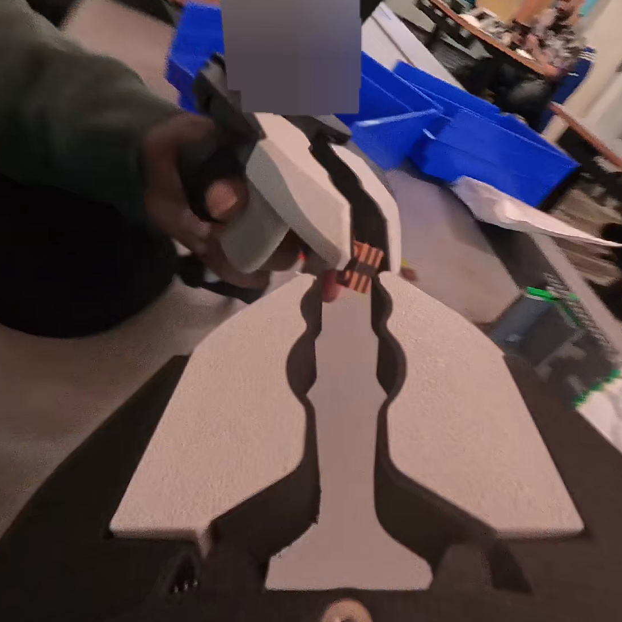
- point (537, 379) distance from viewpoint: 8.6 centimetres
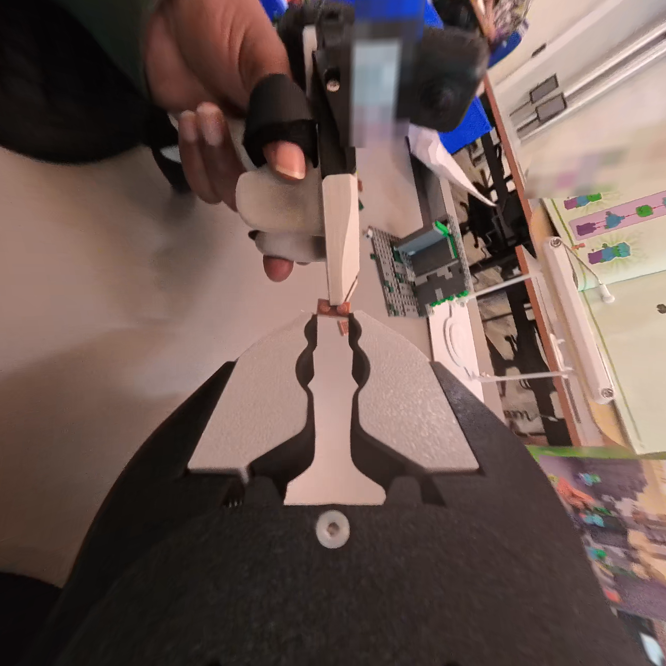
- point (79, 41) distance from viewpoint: 16.5 centimetres
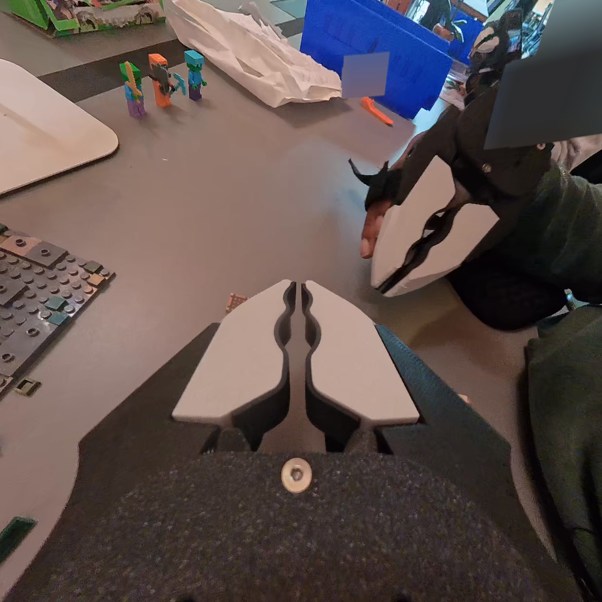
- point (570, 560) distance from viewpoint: 17.9 centimetres
